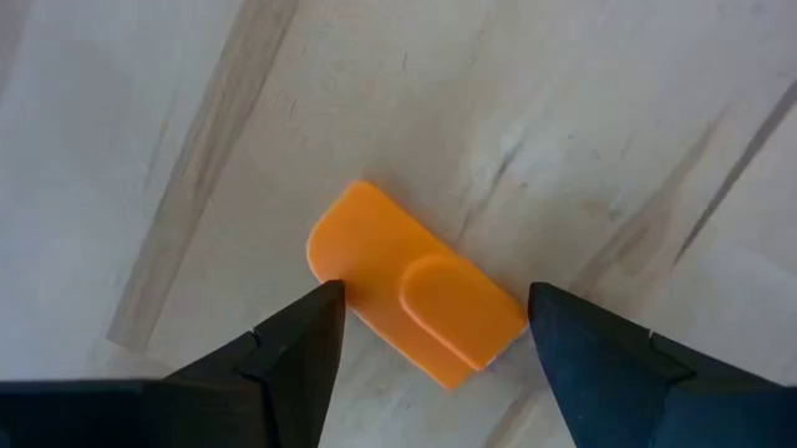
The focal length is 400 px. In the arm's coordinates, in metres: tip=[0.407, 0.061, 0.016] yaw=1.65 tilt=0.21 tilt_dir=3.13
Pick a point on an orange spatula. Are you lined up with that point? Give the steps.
Orange spatula: at (412, 300)
Spot straight below the gripper: (439, 297)
Error right in the image ≈ -0.007 m
Error up in the image ≈ 0.001 m
Image right, in the arm's axes = (cos(yaw), sin(yaw)) = (cos(1.65), sin(1.65)) = (-0.079, 0.997)
Image up, in the arm's axes = (-sin(yaw), cos(yaw)) = (-0.997, -0.079)
Move = error right × image right + error up × image up = -0.007 × (-0.079, 0.997) + 0.001 × (-0.997, -0.079) = (0.000, -0.007) m
Goal = tip + move = (0.407, 0.061) + (0.000, -0.007) = (0.407, 0.054) m
Distance to move = √(0.000² + (-0.007)²) = 0.007 m
Lined up (within 0.02 m)? 0.007 < 0.02, so yes
